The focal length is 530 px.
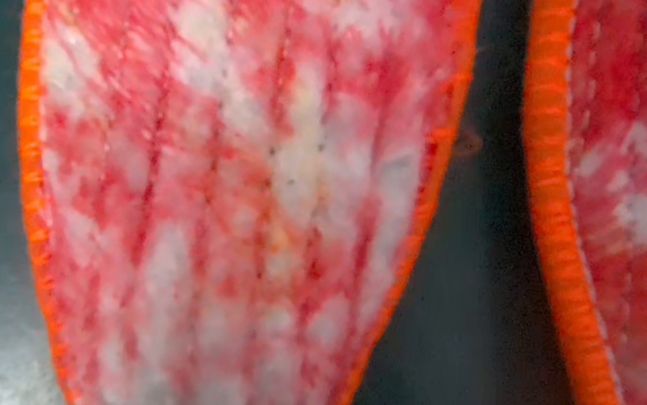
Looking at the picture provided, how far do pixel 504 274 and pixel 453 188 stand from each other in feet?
0.061

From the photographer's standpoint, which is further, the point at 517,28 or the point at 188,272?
the point at 517,28

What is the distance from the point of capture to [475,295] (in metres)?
0.113

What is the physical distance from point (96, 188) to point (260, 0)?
0.040 m

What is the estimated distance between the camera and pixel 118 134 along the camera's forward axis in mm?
85

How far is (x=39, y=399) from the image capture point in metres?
0.099

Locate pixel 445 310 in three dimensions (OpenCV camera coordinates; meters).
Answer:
(0.022, 0.019, 0.113)

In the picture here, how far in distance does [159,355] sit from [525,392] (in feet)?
0.239

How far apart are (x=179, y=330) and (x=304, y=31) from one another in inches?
2.00

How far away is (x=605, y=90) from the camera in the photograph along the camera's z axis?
10.0 centimetres

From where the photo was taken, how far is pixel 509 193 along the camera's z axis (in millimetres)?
112

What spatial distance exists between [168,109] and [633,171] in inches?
3.01

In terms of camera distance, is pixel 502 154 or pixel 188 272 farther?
pixel 502 154

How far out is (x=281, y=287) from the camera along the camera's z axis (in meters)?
0.089

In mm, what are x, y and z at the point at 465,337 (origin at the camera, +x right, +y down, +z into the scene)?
(26, 24, 114)

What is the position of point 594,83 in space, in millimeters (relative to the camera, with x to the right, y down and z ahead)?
(43, -19, 100)

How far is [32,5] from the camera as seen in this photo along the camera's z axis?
8.0 cm

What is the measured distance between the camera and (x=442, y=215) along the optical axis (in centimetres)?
11.0

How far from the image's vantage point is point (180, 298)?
8.8 cm

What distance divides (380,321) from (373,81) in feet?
0.125
